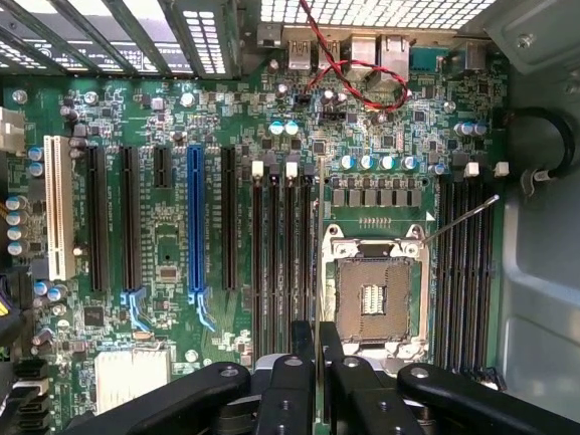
Question: The processor socket at [372, 297] or pixel [473, 416]: which one is farther away from the camera? Use a full sentence.
Answer: Measured from the camera, the farther of the processor socket at [372, 297] and pixel [473, 416] is the processor socket at [372, 297].

Question: How far is the processor socket at [372, 297] from pixel [491, 230]? Roughly is fine. Use a full sentence.
Answer: The distance of the processor socket at [372, 297] from pixel [491, 230] is about 9cm.

Question: is pixel [491, 230] closer than 66cm to the camera
Reply YES or NO.
Answer: YES

